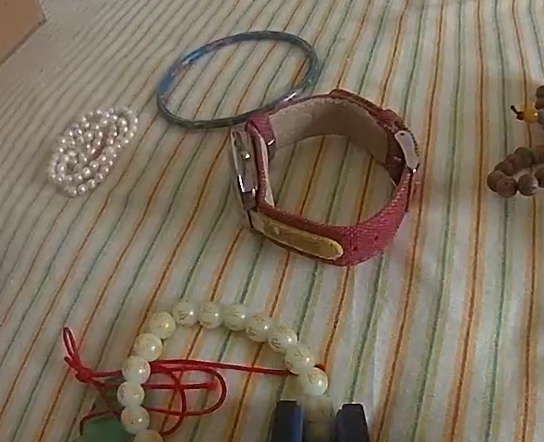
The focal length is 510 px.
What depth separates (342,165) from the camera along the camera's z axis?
0.172m

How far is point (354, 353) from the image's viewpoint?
0.129 metres

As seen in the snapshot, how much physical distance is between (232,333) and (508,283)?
0.262 feet

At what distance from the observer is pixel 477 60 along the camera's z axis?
0.642 feet

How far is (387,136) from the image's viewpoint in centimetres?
15.7

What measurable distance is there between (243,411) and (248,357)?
15 millimetres

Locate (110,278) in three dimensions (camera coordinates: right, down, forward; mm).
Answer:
(-53, 18, 161)

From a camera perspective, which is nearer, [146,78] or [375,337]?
[375,337]

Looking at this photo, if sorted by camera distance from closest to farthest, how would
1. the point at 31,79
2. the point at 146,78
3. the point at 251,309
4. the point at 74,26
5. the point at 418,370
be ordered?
the point at 418,370 → the point at 251,309 → the point at 146,78 → the point at 31,79 → the point at 74,26

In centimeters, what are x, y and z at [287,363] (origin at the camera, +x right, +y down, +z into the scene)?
(0.4, 3.7, 13.0)

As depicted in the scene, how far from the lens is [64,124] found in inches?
8.87

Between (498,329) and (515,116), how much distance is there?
87 millimetres

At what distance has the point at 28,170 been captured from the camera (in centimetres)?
21.0

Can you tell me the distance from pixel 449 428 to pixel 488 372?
1.9 centimetres

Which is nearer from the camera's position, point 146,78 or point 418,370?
point 418,370

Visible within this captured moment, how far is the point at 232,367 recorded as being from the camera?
0.435 ft

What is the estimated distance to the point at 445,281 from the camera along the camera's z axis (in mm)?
137

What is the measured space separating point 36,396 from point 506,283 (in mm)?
144

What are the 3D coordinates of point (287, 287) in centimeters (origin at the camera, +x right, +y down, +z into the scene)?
(0.4, 1.9, 14.6)

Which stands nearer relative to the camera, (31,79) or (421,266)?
(421,266)

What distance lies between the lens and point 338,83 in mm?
200

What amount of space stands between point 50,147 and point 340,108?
5.21 inches

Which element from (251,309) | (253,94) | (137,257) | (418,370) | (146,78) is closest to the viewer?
(418,370)
